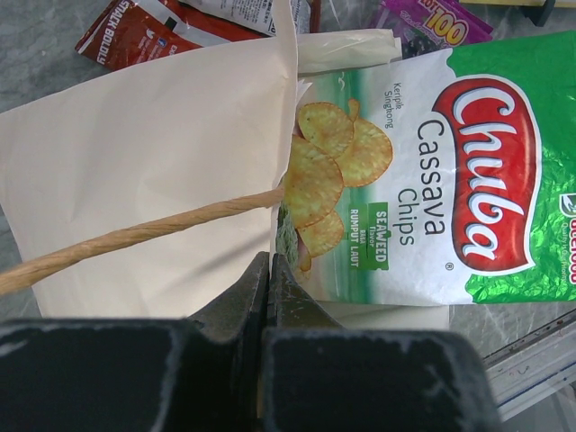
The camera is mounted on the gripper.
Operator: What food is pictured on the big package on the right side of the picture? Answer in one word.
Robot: Chips
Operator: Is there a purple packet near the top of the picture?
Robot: Yes, there is a purple packet near the top.
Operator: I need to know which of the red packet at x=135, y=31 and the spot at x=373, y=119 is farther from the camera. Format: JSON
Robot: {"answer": "red packet at x=135, y=31"}
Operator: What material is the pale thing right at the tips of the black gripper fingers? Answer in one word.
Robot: Paper
